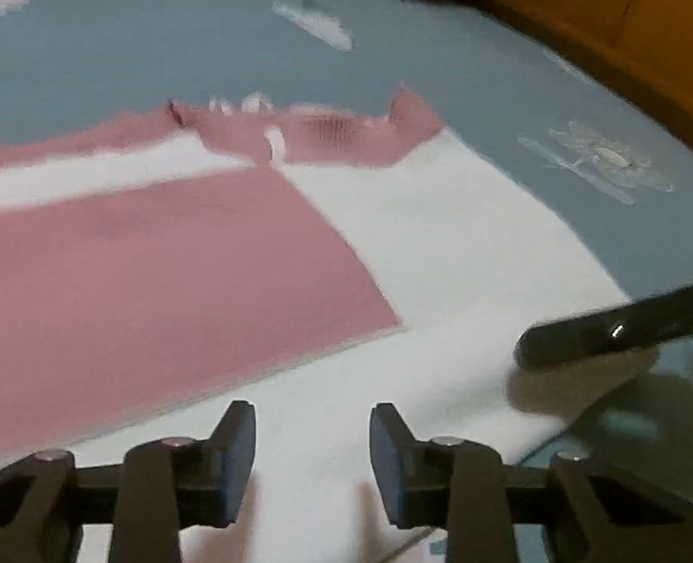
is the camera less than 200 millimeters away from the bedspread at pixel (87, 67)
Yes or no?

No

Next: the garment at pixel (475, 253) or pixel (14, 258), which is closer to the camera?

Pixel (14, 258)

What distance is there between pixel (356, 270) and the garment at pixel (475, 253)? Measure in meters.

0.075 meters

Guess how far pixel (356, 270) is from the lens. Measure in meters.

0.273 meters

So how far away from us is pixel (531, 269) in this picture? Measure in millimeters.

306 millimeters

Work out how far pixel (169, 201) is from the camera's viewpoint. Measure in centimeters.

26.4 centimeters

